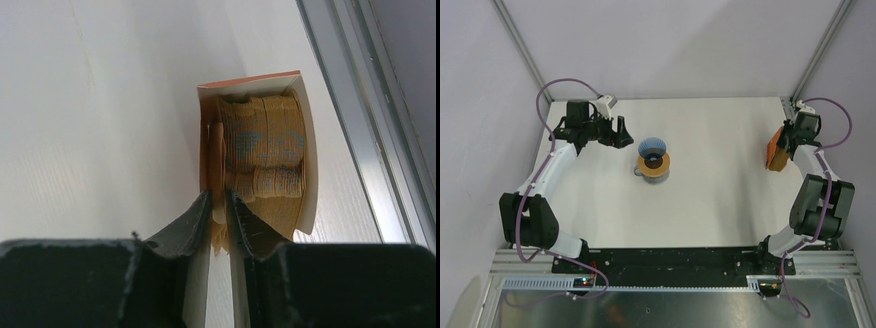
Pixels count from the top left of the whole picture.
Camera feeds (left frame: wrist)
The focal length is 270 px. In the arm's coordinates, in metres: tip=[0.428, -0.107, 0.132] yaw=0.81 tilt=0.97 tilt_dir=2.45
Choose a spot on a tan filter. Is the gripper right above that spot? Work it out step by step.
Tan filter: pixel (218, 217)
Where the gripper would land: (218, 195)
Offset right in the image: about -0.002 m
Offset up in the image: about -0.013 m
Image right, in the arm's axes = (cos(yaw), sin(yaw)) = (cos(0.81), sin(0.81)) = (0.689, 0.724)
Image up, in the arm's axes = (-sin(yaw), cos(yaw)) = (-0.724, 0.689)
Move = offset right * image right + offset up * image up = -0.002 * (0.689, 0.724) + (-0.013) * (-0.724, 0.689) = (0.008, -0.010) m
Target = tip + move = (0.428, -0.107) + (0.008, -0.010) = (0.436, -0.117) m
Length of the move = sqrt(0.008^2 + (-0.010)^2) = 0.013 m
Lined up (within 0.02 m)? 0.013 < 0.02, so yes
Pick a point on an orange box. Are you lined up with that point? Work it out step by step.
Orange box: pixel (308, 136)
Where the gripper would land: (218, 195)
Offset right in the image: about 0.049 m
Offset up in the image: about 0.031 m
Image right, in the arm's axes = (cos(yaw), sin(yaw)) = (cos(0.81), sin(0.81)) = (0.689, 0.724)
Image up, in the arm's axes = (-sin(yaw), cos(yaw)) = (-0.724, 0.689)
Move = offset right * image right + offset up * image up = 0.049 * (0.689, 0.724) + 0.031 * (-0.724, 0.689) = (0.011, 0.057) m
Target = tip + move = (0.428, -0.107) + (0.011, 0.057) = (0.439, -0.050) m
Length of the move = sqrt(0.011^2 + 0.057^2) = 0.058 m
Lined up (within 0.02 m)? 0.058 >= 0.02, so no
